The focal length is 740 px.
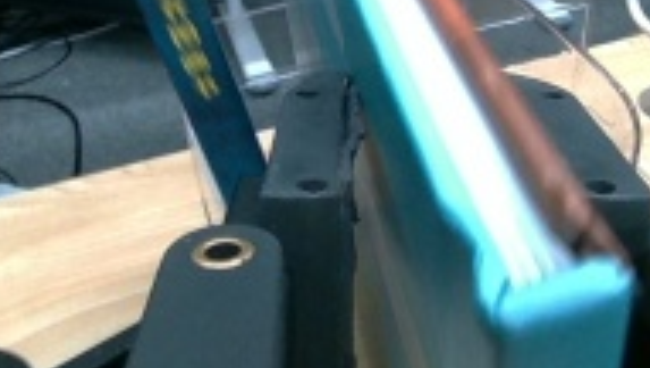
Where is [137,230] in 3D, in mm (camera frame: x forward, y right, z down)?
(425, -105, 25)

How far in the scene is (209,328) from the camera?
0.063m

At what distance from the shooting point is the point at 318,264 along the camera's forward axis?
0.268ft

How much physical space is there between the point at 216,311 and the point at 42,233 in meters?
0.393

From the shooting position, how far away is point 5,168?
151.7cm

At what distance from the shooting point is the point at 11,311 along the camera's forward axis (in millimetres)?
388

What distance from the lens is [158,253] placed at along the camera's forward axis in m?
0.410

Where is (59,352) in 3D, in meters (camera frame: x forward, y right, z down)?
(0.366, -0.125, 0.079)

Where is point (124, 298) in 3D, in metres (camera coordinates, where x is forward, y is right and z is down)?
(0.388, -0.101, 0.057)

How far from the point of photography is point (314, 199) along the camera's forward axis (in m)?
0.079

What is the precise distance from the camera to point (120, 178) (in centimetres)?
45.9

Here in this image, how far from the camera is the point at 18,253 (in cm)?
41.7

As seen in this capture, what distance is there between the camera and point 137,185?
1.489ft
